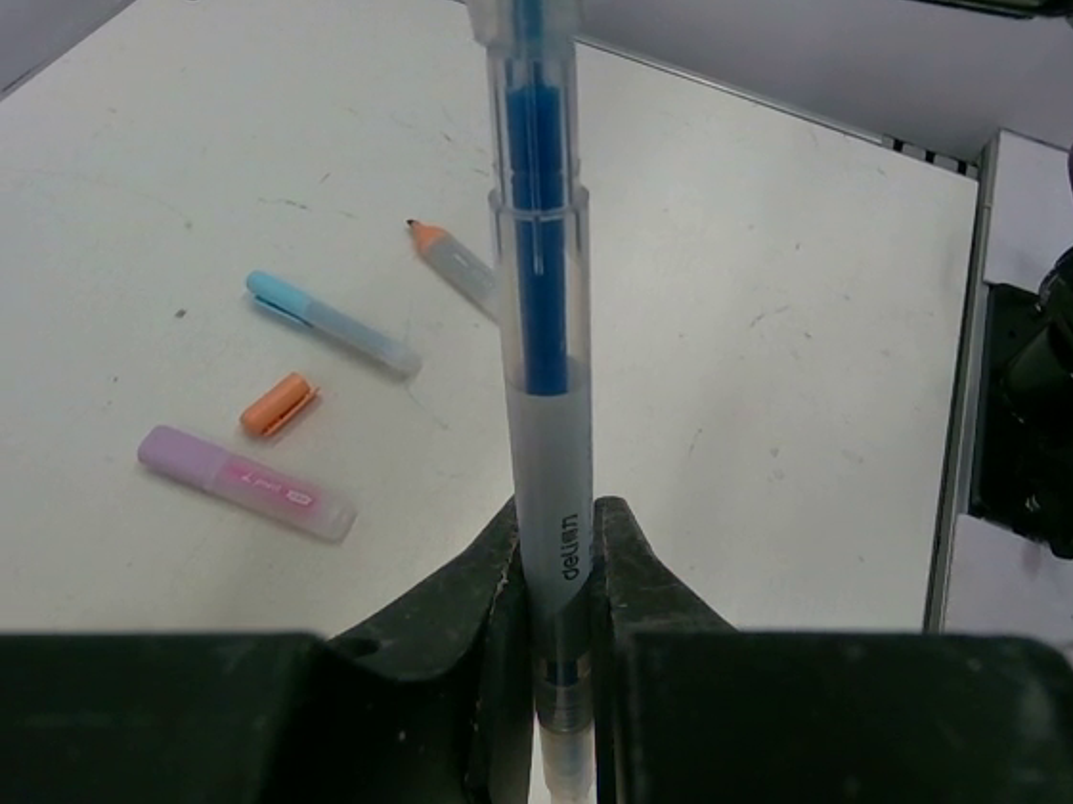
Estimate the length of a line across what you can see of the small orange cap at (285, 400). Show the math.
True size: about 4.5 cm
Opposite edges: (245, 433), (309, 381)
Apparent size = sqrt((309 - 245)^2 + (433 - 381)^2) = 82 px
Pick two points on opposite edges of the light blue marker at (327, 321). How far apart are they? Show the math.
True size: about 12.0 cm
Opposite edges: (245, 280), (419, 368)
Apparent size = sqrt((419 - 245)^2 + (368 - 280)^2) = 195 px
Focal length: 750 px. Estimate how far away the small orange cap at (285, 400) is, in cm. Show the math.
Distance = focal length * true size / apparent size = 750 * 4.5 / 82 = 41.2 cm
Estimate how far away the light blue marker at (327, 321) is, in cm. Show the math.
Distance = focal length * true size / apparent size = 750 * 12.0 / 195 = 46.2 cm
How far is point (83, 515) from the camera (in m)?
0.39
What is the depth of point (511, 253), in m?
0.07
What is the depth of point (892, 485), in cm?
46.7
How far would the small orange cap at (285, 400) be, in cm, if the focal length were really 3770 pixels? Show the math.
Distance = focal length * true size / apparent size = 3770 * 4.5 / 82 = 206.9 cm
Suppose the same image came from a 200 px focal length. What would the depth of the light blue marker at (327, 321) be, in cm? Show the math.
Distance = focal length * true size / apparent size = 200 * 12.0 / 195 = 12.3 cm
